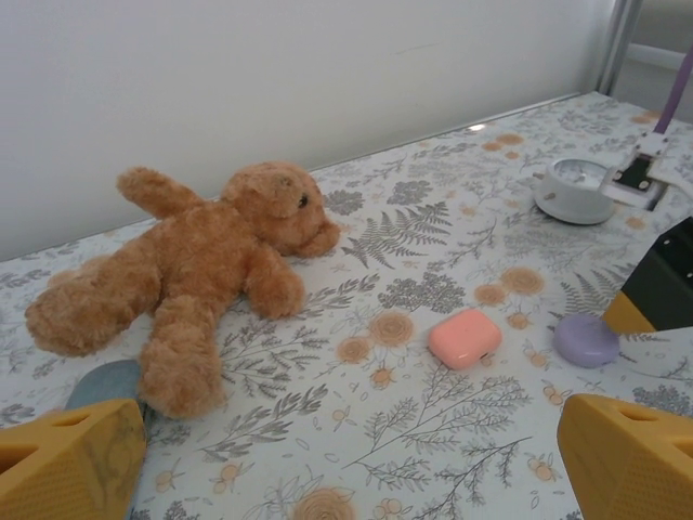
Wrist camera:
Is pixel <418, 79> out past 1700 mm from the camera? Return a boolean.
Answer:
False
What's the distance to pixel <118, 340> from the camera position? No need to be exact.
Answer:
418 mm.
I want the depth gap: how far behind pixel <526, 195> is pixel <373, 156>? No need to be exact.
Answer:
115 mm.
How far does pixel <519, 249> lie from the point of view of this shot? No need to be exact.
Answer:
469 mm.
Is pixel <600, 361> farther from the camera than pixel <407, 319>, or is it the other way around?
Answer:
Pixel <407, 319>.
